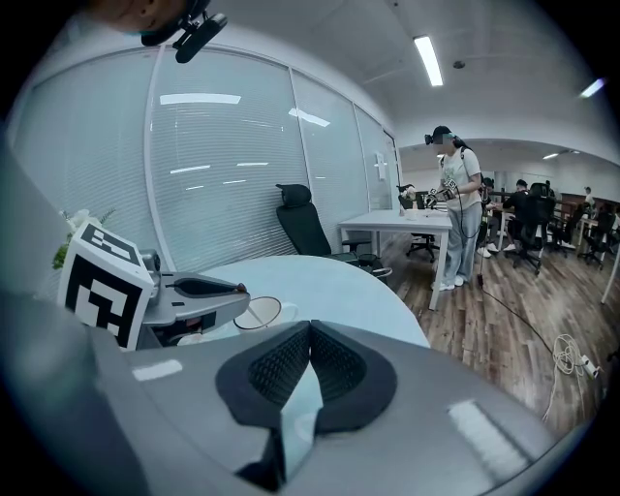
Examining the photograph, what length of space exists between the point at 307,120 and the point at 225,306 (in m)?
1.534

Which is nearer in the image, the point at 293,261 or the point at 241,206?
the point at 293,261

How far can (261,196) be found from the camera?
0.921m

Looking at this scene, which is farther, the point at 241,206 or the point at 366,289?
the point at 241,206

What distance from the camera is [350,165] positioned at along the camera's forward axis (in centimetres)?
155.1

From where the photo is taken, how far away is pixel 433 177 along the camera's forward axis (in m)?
3.000

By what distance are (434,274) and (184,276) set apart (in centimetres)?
219.0

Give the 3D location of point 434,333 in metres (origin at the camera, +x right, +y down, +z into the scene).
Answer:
(0.945, 0.635, 0.816)

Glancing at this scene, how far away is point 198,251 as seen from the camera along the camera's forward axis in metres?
0.706

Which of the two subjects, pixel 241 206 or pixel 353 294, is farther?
pixel 241 206

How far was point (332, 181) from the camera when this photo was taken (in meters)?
1.376

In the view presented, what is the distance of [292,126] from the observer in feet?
3.231

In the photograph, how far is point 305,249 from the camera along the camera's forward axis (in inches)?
35.86

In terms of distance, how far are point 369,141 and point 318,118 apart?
1166 millimetres

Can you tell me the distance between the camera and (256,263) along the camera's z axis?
714mm

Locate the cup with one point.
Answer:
(257, 314)

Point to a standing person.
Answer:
(456, 208)

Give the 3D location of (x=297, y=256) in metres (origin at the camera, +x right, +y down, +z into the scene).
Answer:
(-0.057, 0.034, 0.743)

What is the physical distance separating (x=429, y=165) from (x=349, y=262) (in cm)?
422.3
